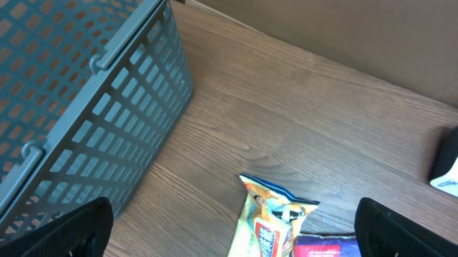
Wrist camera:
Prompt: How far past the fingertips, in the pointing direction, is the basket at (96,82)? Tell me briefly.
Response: Approximately 150 mm.

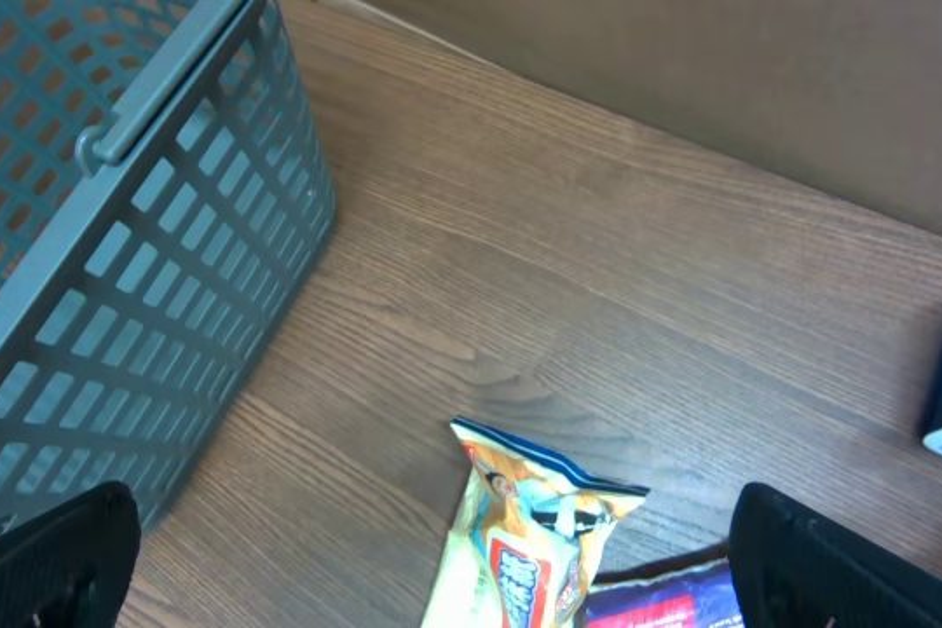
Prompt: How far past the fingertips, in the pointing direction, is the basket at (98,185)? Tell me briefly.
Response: Approximately 149 mm.

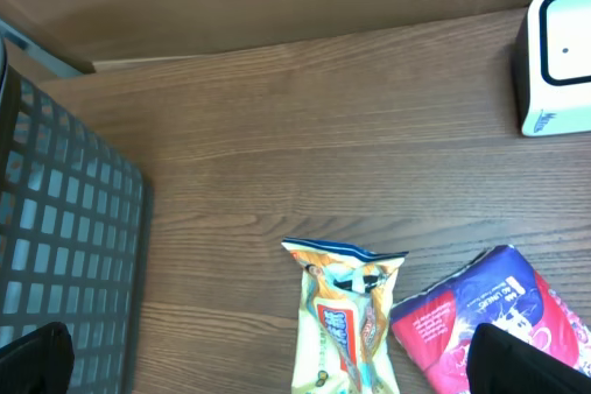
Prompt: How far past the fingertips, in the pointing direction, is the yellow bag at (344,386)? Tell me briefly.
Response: Approximately 196 mm.

